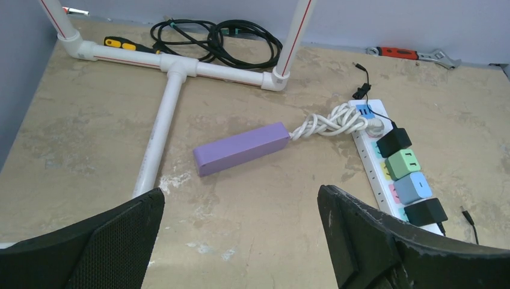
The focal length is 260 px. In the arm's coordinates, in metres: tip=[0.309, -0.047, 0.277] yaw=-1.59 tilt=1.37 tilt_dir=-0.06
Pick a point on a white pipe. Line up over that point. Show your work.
White pipe: pixel (149, 167)
Where the gripper would land: (220, 253)
Error right in the image ≈ -0.114 m
Error up in the image ≈ 0.112 m
Image right, in the arm's axes = (cos(yaw), sin(yaw)) = (cos(-1.59), sin(-1.59)) = (-0.019, -1.000)
Image up, in the arm's axes = (-sin(yaw), cos(yaw)) = (1.000, -0.019)
Move = error right × image right + error up × image up = -0.114 × (-0.019, -1.000) + 0.112 × (1.000, -0.019) = (0.114, 0.112) m
Goal = tip + move = (0.309, -0.047) + (0.114, 0.112) = (0.423, 0.065) m
Distance to move = √(0.114² + 0.112²) = 0.160 m
Lined up to begin with (within 0.02 m)? 0.160 ≥ 0.02, so no
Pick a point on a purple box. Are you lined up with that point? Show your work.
Purple box: pixel (233, 150)
Where the gripper would land: (220, 253)
Error right in the image ≈ 0.006 m
Error up in the image ≈ 0.139 m
Image right, in the arm's axes = (cos(yaw), sin(yaw)) = (cos(-1.59), sin(-1.59)) = (-0.019, -1.000)
Image up, in the arm's axes = (-sin(yaw), cos(yaw)) = (1.000, -0.019)
Move = error right × image right + error up × image up = 0.006 × (-0.019, -1.000) + 0.139 × (1.000, -0.019) = (0.139, -0.009) m
Goal = tip + move = (0.309, -0.047) + (0.139, -0.009) = (0.448, -0.056) m
Distance to move = √(0.139² + (-0.009)²) = 0.139 m
Lined up (within 0.02 m)? 0.139 ≥ 0.02, so no
